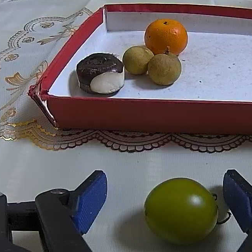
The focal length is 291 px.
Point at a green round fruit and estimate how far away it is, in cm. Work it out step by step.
Position in the image: (180, 209)
Edge pixels: (143, 211), (218, 211)
Size in pixels = 218 − 143 = 75 px
Actual size ≈ 3.4 cm
Depth = focal length × actual size / size in pixels = 291 × 3.4 / 75 = 13.2 cm
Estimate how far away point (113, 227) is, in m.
0.142
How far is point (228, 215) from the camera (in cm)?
14.7
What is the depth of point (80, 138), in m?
0.196
